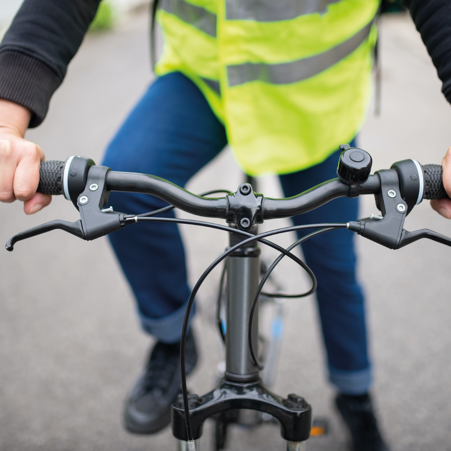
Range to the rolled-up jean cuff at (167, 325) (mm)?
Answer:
1286 millimetres
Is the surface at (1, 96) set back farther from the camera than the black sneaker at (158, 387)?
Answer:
No
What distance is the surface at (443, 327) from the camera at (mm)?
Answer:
1808 millimetres
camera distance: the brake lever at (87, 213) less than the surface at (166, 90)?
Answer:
Yes
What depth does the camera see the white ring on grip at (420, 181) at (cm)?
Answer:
84.0 centimetres
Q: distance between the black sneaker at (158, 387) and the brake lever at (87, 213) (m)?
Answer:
0.607 metres
